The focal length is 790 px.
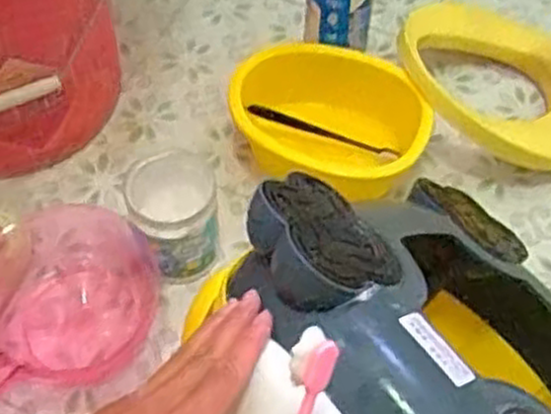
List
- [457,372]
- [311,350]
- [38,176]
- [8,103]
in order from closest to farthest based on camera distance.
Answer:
[311,350]
[457,372]
[8,103]
[38,176]

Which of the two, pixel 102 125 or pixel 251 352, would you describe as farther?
pixel 102 125

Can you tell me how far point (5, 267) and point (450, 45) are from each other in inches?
22.11

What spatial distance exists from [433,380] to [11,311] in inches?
19.46

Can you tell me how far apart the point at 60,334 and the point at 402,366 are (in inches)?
17.26

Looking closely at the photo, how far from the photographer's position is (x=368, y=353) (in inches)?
17.58

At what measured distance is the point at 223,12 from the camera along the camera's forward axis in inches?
39.63

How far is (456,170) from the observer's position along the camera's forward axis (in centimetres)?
89.2

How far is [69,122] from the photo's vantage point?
85.0 centimetres

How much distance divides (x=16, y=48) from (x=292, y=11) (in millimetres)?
408

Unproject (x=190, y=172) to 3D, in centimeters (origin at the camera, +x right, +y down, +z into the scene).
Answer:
(-8.3, -3.4, 76.8)

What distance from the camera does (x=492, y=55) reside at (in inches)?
37.14

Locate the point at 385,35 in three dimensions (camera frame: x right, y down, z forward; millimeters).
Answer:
(138, -215, 982)

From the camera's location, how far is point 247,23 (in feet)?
3.27

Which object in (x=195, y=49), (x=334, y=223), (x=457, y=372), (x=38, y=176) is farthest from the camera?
(x=195, y=49)

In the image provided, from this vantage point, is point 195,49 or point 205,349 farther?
point 195,49

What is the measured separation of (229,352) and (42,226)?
449 mm

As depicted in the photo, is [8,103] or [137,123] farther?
[137,123]

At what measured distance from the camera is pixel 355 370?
1.493ft

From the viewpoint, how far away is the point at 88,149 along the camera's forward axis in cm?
88.9

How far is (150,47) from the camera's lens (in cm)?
99.2

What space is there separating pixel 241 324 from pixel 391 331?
86 millimetres

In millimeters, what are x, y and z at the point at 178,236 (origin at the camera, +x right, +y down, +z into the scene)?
(-90, 27, 731)
